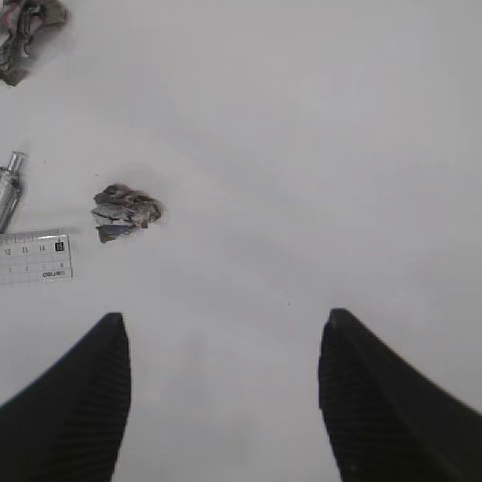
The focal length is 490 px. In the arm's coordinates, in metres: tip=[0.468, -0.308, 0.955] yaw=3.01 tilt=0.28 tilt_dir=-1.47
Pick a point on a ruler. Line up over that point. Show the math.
Ruler: pixel (35, 256)
Spot straight below the gripper: (235, 222)
Offset right in the image ≈ -0.116 m
Offset up in the image ≈ -0.019 m
Image right, in the arm's axes = (cos(yaw), sin(yaw)) = (cos(3.01), sin(3.01)) = (-0.991, 0.131)
Image up, in the arm's axes = (-sin(yaw), cos(yaw)) = (-0.131, -0.991)
Move = offset right * image right + offset up * image up = -0.116 * (-0.991, 0.131) + (-0.019) * (-0.131, -0.991) = (0.117, 0.004) m
Target = tip + move = (0.468, -0.308) + (0.117, 0.004) = (0.585, -0.304) m
Length of the move = sqrt(0.117^2 + 0.004^2) = 0.117 m
Lined up before the move (within 0.02 m)? 0.117 >= 0.02, so no
